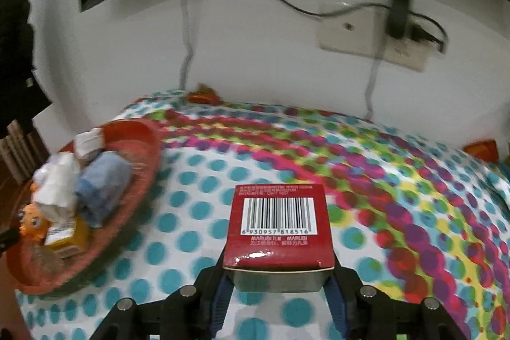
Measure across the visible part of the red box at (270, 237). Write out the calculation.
True size ≈ 4.2 cm
Edges: (227, 237), (331, 237)
Size in the image = 331 − 227 = 104 px
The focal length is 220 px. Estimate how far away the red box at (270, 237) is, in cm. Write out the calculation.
Distance from the camera = focal length × true size ÷ size in the image = 220 × 4.2 ÷ 104 = 8.9 cm
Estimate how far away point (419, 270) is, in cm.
16.6
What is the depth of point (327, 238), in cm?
8.6
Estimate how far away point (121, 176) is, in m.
0.222
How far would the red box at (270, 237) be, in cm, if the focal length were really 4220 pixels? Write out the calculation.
Distance from the camera = focal length × true size ÷ size in the image = 4220 × 4.2 ÷ 104 = 170.4 cm
